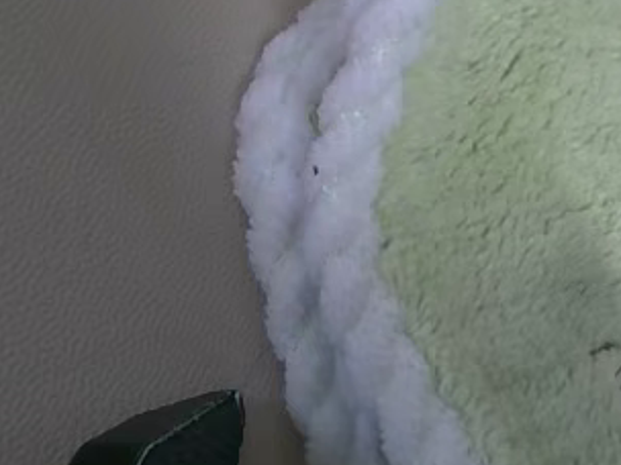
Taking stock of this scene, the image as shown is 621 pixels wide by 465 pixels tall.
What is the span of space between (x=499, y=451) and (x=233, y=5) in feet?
0.228

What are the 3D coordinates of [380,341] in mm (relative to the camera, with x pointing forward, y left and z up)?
(91, -8, -12)

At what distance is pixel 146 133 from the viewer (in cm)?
10.7

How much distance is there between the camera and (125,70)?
0.108 meters

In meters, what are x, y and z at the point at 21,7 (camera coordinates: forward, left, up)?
(0.104, 0.033, 0.026)

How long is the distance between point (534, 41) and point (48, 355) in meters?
0.074

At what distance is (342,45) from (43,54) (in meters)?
0.035

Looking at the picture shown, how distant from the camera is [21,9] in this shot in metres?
0.104

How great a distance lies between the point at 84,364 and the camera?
0.323 feet

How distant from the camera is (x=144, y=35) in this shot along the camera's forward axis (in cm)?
11.0

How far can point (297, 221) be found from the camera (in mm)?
100

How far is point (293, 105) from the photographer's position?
103mm

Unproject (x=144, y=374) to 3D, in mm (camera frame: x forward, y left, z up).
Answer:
(101, 20, -17)

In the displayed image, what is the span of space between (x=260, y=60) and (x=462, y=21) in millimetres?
28

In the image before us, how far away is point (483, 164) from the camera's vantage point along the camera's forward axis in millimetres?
100

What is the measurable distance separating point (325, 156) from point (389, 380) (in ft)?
0.087

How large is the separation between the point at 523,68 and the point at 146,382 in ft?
0.208

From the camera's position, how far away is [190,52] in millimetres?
112
